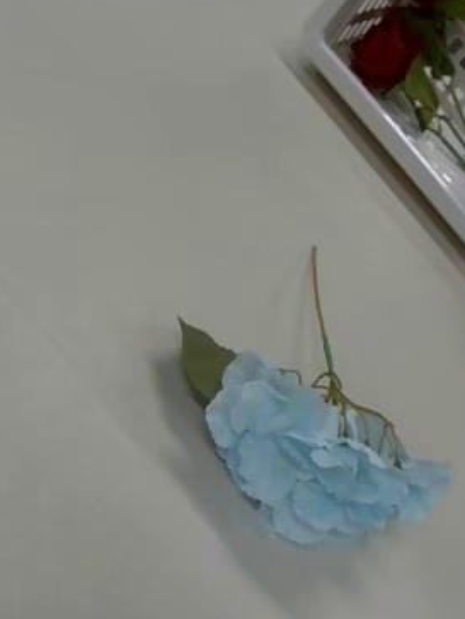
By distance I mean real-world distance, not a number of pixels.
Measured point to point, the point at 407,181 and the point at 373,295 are 0.224 meters apart.
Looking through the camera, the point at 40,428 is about 0.365 meters away.
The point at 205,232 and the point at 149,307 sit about 0.100 meters from each other.
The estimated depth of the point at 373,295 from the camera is 0.618 meters.
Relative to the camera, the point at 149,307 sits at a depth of 0.456 meters.
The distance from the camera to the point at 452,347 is 0.652 meters.
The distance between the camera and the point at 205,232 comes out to 0.530 meters.
